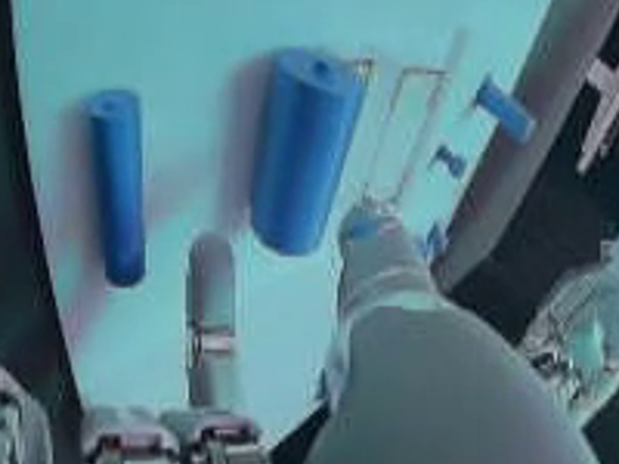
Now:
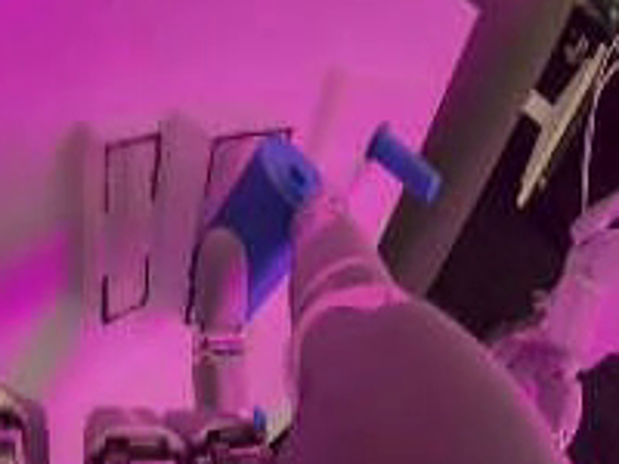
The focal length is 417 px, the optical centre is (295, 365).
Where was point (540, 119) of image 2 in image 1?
[601, 85]
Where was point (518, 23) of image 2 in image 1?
out of view
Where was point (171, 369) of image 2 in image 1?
[320, 257]
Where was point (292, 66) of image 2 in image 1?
[432, 18]
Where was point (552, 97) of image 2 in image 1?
[613, 64]
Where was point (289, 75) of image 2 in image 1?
[430, 25]
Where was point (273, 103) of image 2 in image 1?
[418, 45]
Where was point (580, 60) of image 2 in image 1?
out of view
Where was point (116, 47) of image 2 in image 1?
out of view
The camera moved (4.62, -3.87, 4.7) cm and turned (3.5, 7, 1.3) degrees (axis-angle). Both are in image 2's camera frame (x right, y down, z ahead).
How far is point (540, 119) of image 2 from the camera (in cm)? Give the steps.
Same point in image 1: (601, 85)
Lens distortion: too large to triangulate
Estimated depth ≈ 124.0 cm
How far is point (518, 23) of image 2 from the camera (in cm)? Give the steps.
Same point in image 1: out of view, so can't triangulate
Estimated depth ≈ 32.1 cm
